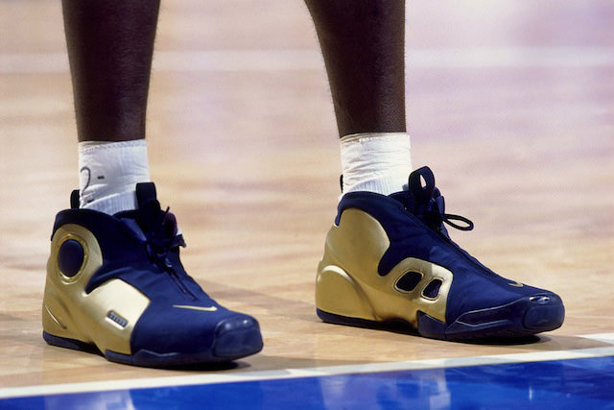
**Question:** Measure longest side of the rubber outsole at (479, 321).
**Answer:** 0.31 metres

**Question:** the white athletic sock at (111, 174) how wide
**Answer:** 0.09 metres

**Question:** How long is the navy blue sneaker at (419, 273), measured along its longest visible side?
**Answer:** 0.33 metres

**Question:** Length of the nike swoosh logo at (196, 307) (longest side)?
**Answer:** 0.05 metres

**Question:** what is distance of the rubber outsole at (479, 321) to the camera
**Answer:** 2.17 metres

